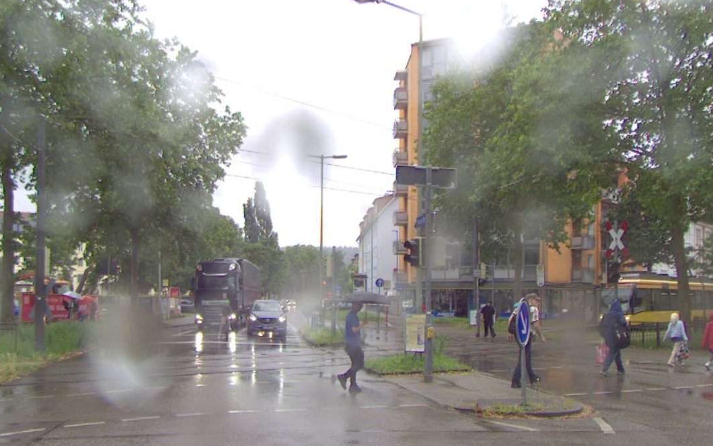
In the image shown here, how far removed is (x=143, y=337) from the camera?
1390 inches

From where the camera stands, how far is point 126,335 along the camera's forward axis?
30.0 m

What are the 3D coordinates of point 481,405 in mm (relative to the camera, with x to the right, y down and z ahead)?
(1769, 2502, 9432)

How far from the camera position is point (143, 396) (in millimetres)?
9770

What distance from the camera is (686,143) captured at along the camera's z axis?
23.4m

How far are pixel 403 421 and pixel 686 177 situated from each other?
12194mm

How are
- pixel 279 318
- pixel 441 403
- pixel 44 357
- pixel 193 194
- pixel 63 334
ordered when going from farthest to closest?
pixel 193 194, pixel 279 318, pixel 63 334, pixel 44 357, pixel 441 403

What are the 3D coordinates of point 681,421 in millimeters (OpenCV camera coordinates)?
(3927, 2341, 8364)

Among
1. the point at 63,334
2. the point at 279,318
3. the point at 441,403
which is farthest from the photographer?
the point at 279,318

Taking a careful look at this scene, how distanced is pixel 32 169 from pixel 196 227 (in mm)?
11810

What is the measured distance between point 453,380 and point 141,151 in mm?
16533

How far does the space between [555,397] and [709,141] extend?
53.4 ft

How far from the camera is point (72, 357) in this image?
784 inches

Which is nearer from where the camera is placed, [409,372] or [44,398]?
[409,372]

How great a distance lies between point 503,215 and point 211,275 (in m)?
18.6

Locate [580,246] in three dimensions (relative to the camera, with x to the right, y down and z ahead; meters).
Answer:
(19.76, 2.16, 61.75)

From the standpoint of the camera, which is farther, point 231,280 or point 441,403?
point 231,280

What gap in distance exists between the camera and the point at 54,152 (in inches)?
920

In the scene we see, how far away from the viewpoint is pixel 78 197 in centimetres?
3173

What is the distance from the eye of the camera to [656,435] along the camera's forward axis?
7.52m

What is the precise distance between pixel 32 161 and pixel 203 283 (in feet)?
50.4

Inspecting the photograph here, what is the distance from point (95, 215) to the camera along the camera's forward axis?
3463 cm

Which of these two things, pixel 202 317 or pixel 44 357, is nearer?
pixel 44 357
